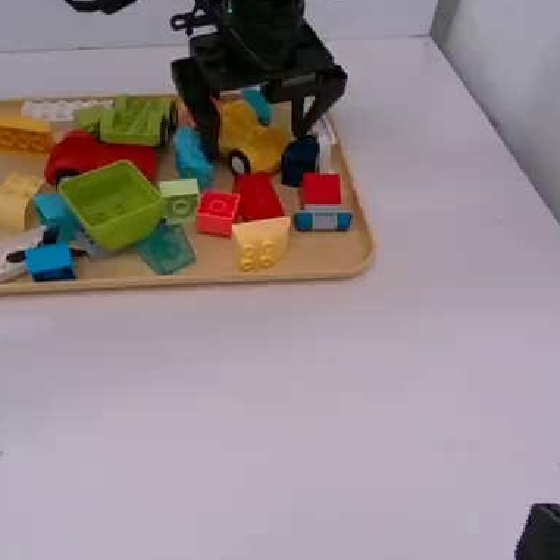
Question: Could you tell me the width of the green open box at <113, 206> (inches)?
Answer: approximately 2.7 inches

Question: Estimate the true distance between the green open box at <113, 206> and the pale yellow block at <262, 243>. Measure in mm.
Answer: approximately 128 millimetres

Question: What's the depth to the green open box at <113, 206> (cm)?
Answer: approximately 47.5 centimetres

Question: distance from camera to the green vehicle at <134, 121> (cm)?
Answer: approximately 53.6 centimetres

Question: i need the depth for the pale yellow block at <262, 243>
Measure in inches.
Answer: approximately 17.8 inches

